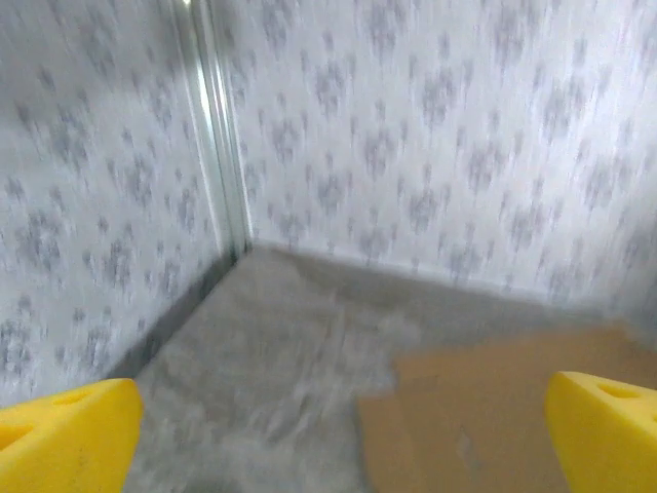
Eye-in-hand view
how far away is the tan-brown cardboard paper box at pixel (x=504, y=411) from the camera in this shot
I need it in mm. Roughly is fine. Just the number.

367

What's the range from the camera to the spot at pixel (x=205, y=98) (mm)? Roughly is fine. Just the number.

466

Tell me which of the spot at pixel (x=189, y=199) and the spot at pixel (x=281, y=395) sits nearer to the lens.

spot at pixel (x=281, y=395)

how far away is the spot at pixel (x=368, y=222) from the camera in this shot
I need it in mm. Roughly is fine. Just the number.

515

